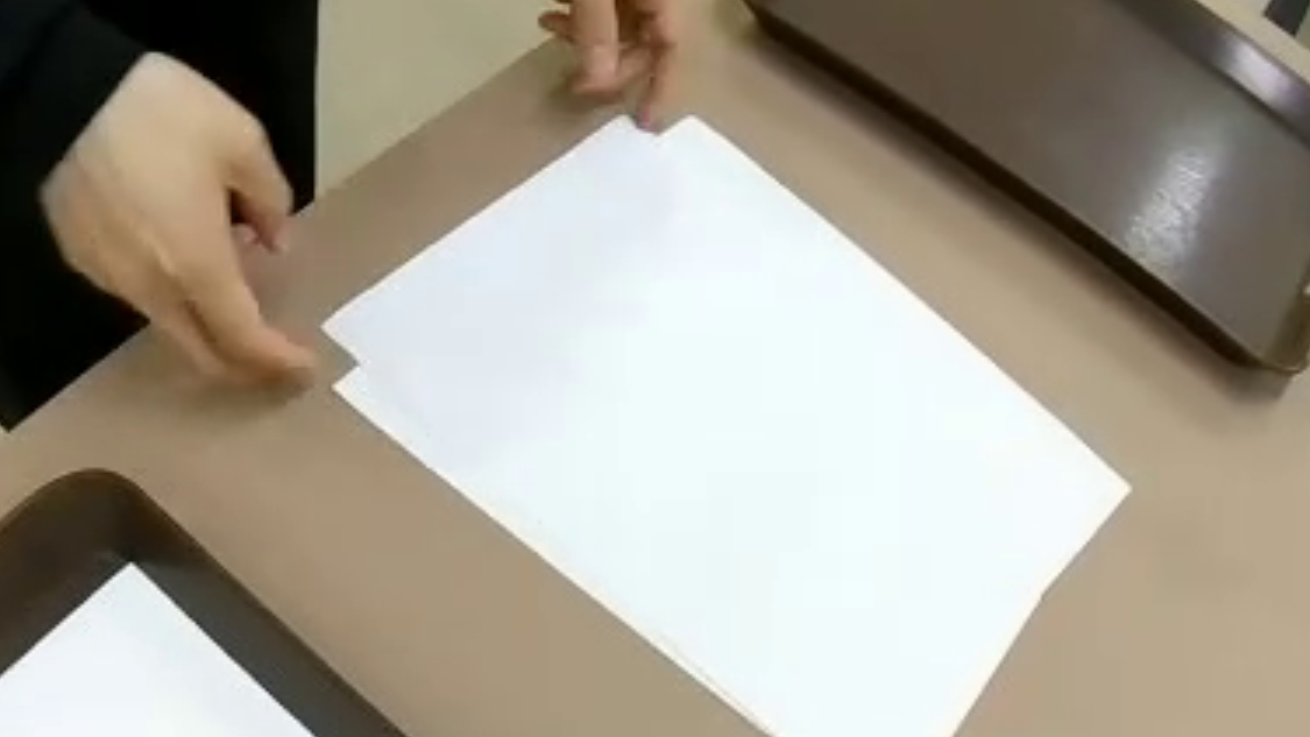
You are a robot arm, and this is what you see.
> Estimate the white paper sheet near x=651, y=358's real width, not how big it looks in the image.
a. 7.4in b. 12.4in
b. 12.4in
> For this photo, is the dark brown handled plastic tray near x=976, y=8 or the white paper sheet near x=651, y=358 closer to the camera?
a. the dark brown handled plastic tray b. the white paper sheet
b. the white paper sheet
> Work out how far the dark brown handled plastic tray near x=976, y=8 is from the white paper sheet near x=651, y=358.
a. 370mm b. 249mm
a. 370mm
